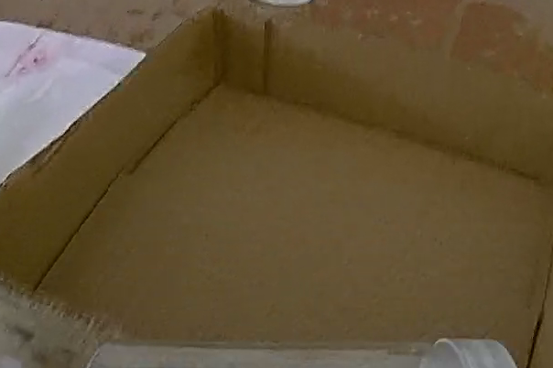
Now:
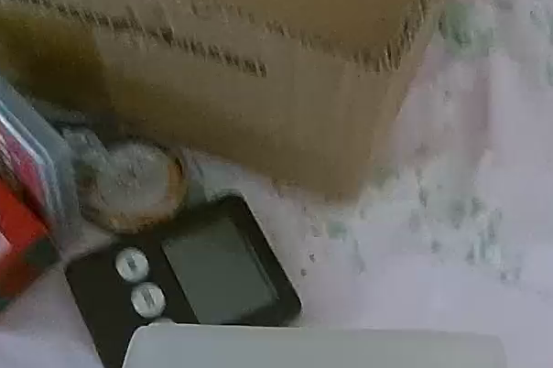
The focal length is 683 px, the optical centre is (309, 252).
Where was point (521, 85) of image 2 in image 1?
out of view
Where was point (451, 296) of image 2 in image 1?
out of view
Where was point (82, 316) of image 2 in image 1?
out of view
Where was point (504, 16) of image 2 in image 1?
out of view
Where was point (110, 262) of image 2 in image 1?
out of view
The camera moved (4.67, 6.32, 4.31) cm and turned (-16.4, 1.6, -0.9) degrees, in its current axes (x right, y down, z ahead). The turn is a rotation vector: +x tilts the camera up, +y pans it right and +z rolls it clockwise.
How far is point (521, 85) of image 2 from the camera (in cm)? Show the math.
In image 1: out of view, so can't triangulate
Estimated depth ≈ 28.8 cm
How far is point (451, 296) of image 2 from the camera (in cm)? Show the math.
In image 1: out of view, so can't triangulate
Estimated depth ≈ 24.2 cm
